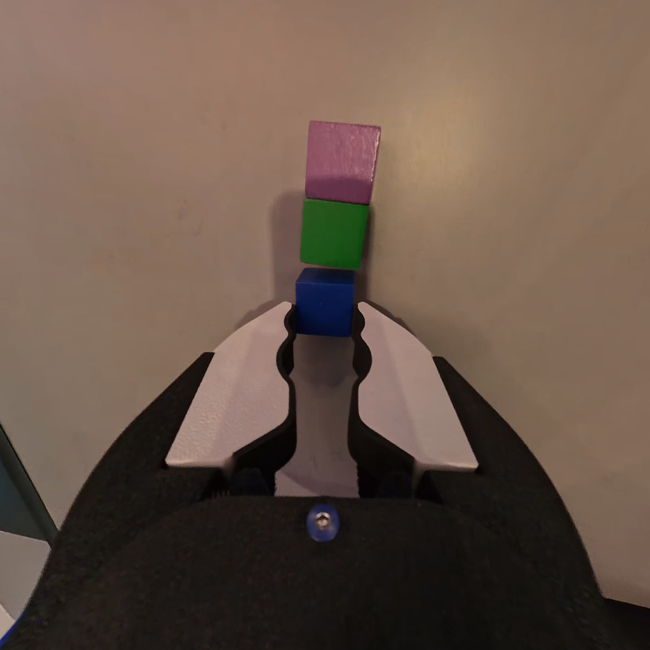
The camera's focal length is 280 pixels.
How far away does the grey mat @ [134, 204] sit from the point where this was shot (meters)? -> 0.145 meters
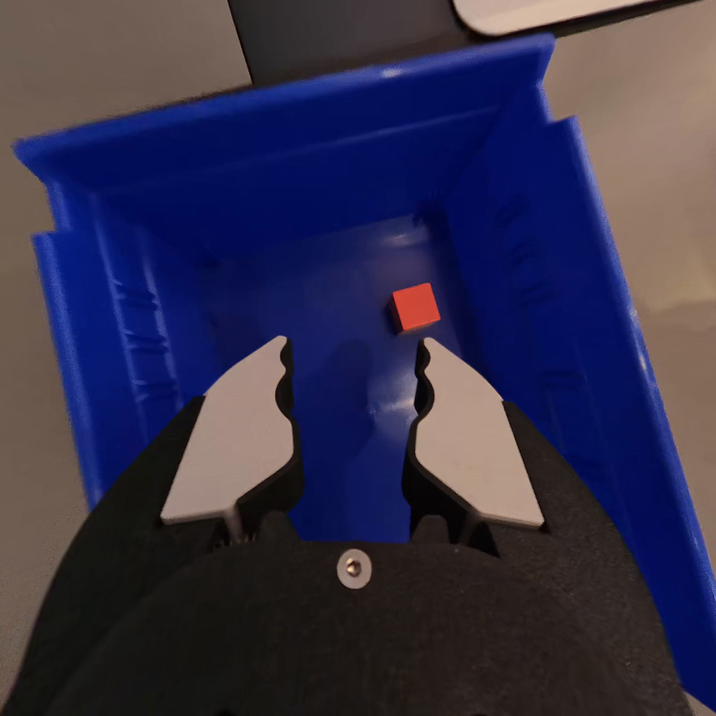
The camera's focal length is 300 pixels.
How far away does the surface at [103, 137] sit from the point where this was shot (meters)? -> 0.111 meters
